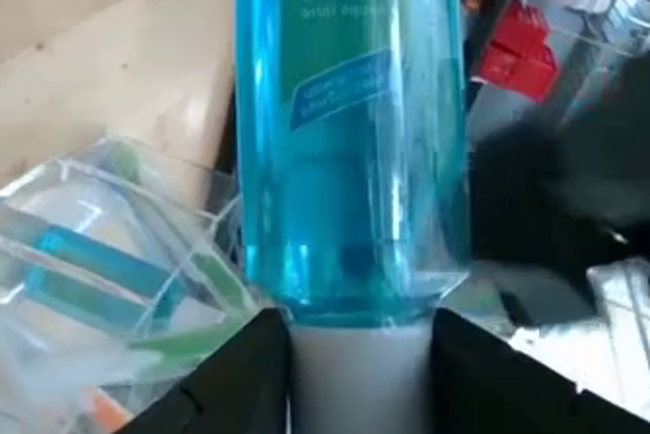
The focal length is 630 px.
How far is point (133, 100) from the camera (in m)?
0.347
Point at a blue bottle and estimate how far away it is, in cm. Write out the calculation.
Location: (353, 150)
Endpoints: (239, 171), (463, 163)
Apparent span = sqrt((463 - 239)^2 + (171 - 163)^2) = 224 px
Actual span: about 3.5 cm
Distance from the camera = focal length * actual span / apparent span = 630 * 3.5 / 224 = 9.8 cm
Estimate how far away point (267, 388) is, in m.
0.076
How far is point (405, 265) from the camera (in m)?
0.094
